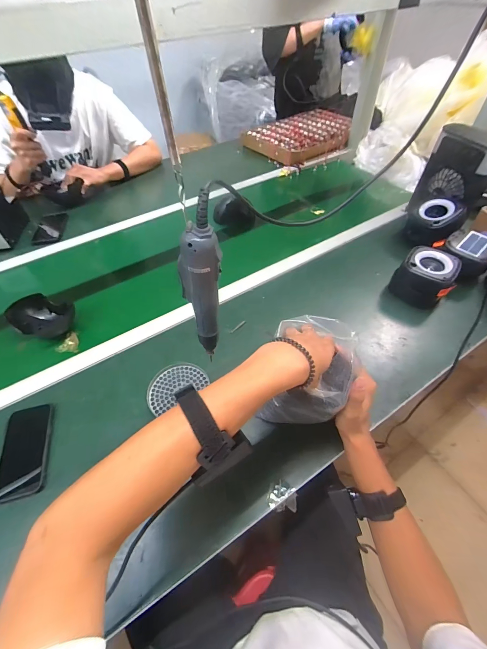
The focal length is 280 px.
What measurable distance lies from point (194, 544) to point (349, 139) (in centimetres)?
143.0

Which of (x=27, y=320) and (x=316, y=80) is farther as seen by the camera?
(x=316, y=80)

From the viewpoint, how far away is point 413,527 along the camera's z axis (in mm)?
386

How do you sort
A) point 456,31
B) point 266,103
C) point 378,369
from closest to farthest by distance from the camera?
point 378,369
point 456,31
point 266,103

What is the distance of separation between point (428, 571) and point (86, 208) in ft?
4.04

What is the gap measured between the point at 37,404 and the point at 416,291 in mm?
797

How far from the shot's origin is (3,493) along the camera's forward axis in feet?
1.42

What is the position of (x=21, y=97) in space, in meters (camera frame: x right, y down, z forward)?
(-0.636, -0.649, 0.802)

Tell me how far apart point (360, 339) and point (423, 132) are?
107.9 centimetres

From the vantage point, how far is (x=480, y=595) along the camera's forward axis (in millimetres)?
897

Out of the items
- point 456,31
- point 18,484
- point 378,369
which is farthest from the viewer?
point 456,31

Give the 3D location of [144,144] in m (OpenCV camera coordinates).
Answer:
(-0.384, -0.702, 1.093)

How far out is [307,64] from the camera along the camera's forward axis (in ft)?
4.05

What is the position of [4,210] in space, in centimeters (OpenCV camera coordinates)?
(-69.4, -33.1, 81.8)

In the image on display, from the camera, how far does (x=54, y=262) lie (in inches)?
36.55

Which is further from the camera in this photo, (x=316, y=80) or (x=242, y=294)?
(x=316, y=80)

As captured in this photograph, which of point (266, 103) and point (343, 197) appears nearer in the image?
point (343, 197)

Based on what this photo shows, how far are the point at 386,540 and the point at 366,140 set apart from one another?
54.13 inches

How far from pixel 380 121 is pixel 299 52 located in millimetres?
456

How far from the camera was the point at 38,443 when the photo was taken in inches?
18.64

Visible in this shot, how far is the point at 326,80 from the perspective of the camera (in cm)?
131.8

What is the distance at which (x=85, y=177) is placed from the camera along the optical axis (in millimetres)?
971

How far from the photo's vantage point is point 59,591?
0.638 ft
